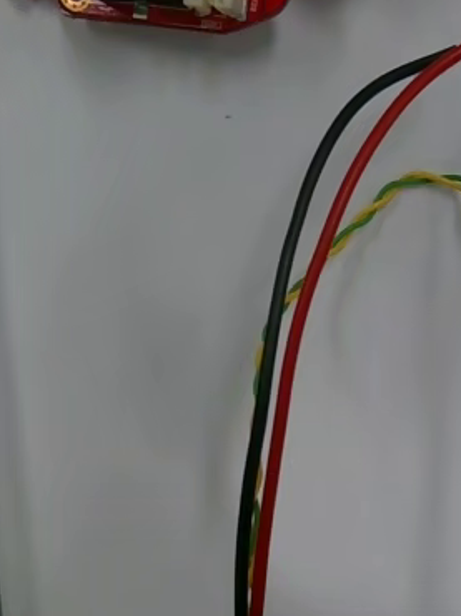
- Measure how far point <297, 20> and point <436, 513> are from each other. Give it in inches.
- I'd say 3.9 inches.
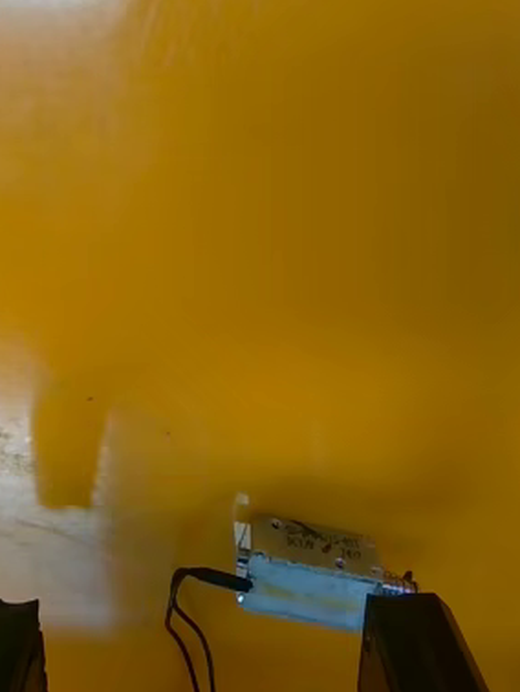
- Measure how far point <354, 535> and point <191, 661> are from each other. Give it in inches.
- I'd say 1.5 inches.
